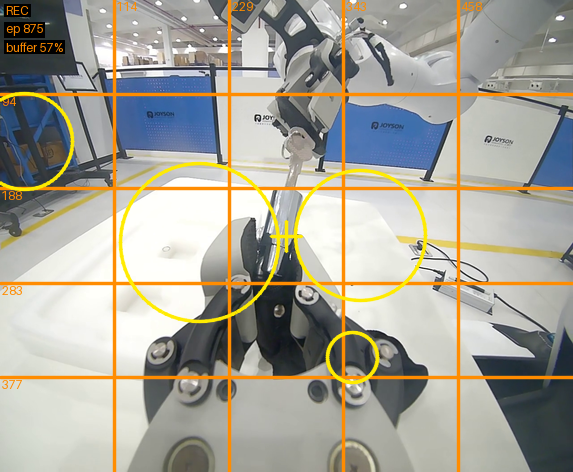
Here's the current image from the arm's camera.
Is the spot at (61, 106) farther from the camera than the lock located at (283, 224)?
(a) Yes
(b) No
(a) Yes

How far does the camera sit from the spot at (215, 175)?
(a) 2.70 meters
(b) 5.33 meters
(a) 2.70 meters

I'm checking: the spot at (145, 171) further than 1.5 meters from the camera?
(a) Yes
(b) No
(a) Yes

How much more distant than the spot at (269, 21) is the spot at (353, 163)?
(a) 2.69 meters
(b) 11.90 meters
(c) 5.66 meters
(a) 2.69 meters

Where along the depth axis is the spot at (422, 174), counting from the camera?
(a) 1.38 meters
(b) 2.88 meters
(b) 2.88 meters

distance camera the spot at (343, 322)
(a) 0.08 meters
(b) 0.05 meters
(a) 0.08 meters

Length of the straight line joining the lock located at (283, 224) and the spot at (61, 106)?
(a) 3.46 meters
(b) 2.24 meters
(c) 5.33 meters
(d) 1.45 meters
(a) 3.46 meters

